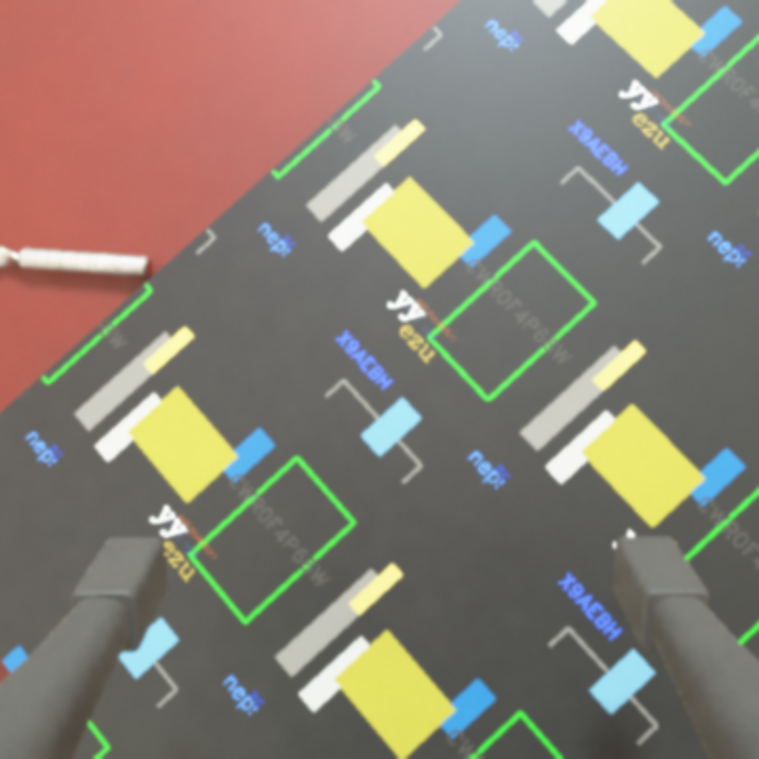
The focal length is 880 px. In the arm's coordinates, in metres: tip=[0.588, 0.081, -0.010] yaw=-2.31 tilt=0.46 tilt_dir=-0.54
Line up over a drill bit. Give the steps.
Drill bit: pixel (24, 258)
Spot straight below the gripper: (407, 554)
Gap right in the picture ≈ -0.101 m
Gap up in the picture ≈ 0.075 m
Picture right, in the arm's axes = (cos(yaw), sin(yaw)) = (cos(-2.31), sin(-2.31)) = (-0.674, -0.739)
Picture up, in the arm's axes = (-sin(yaw), cos(yaw)) = (0.739, -0.674)
Move = gap right × picture right + gap up × picture up = -0.101 × (-0.674, -0.739) + 0.075 × (0.739, -0.674) = (0.123, 0.024) m
New position = tip + move = (0.588, 0.081) + (0.123, 0.024) = (0.711, 0.105) m
Distance to move = √(0.123² + 0.024²) = 0.125 m
Lined up before moving (within 0.02 m)? 0.125 ≥ 0.02, so no
